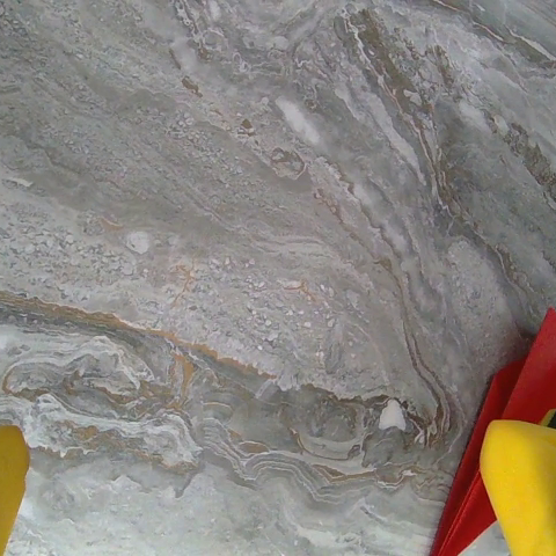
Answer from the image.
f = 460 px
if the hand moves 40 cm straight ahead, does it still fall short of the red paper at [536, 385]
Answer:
No.
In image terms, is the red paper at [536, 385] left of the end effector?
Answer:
No.
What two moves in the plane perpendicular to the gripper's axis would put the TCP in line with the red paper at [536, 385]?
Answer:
Right 20.0 cm, down 13.1 cm.
